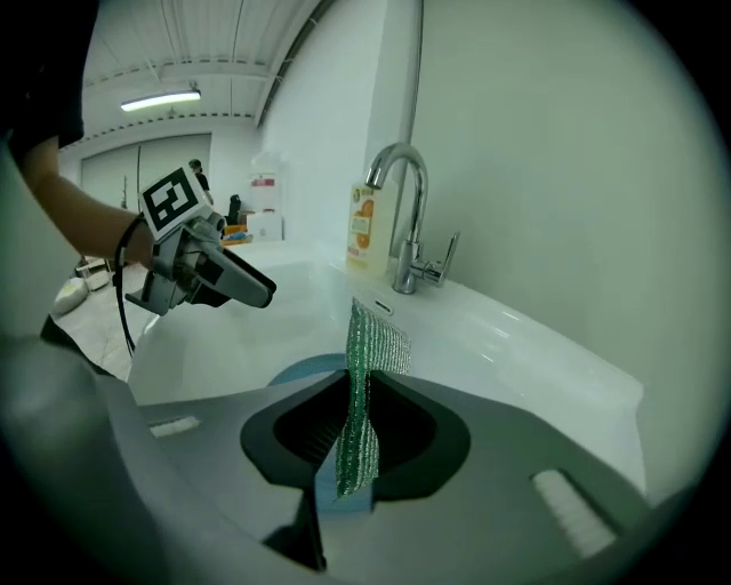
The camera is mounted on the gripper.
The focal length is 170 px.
Query: which one closer to camera, the plate at pixel (x=299, y=369) or the scrubber at pixel (x=363, y=395)?
(A) the plate
(B) the scrubber
Result: (B) the scrubber
Query: Depth reading at point (x=468, y=374)?
(A) 0.214 meters
(B) 0.806 meters
(C) 0.415 meters
Result: (A) 0.214 meters
Query: Say the depth of point (x=316, y=198).
(A) 1.122 meters
(B) 0.714 meters
(C) 1.763 meters
Result: (B) 0.714 meters
Query: please estimate depth for point (x=331, y=256)
(A) 0.525 meters
(B) 0.954 meters
(C) 0.159 meters
(D) 0.289 meters
Result: (A) 0.525 meters
Query: Compute the norm of the vector from the plate at pixel (x=299, y=369) to the scrubber at pixel (x=363, y=395).
(A) 0.143 meters
(B) 0.221 meters
Result: (B) 0.221 meters
